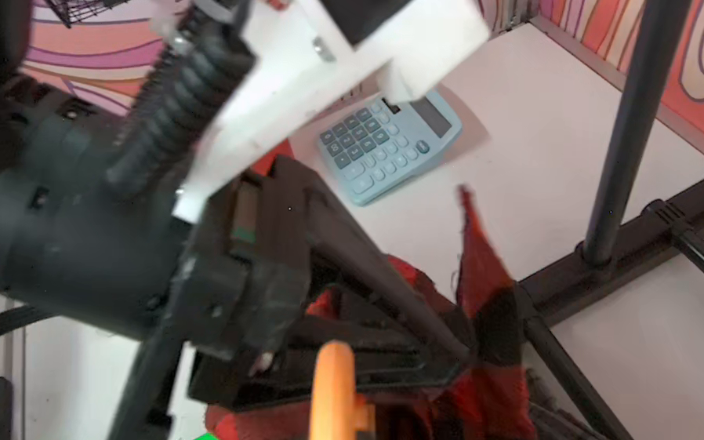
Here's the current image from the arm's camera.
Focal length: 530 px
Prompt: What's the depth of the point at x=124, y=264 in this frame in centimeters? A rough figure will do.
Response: 14 cm

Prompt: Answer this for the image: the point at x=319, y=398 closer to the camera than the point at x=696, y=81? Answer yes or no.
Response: yes

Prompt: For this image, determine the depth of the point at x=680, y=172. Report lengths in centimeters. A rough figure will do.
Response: 55 cm

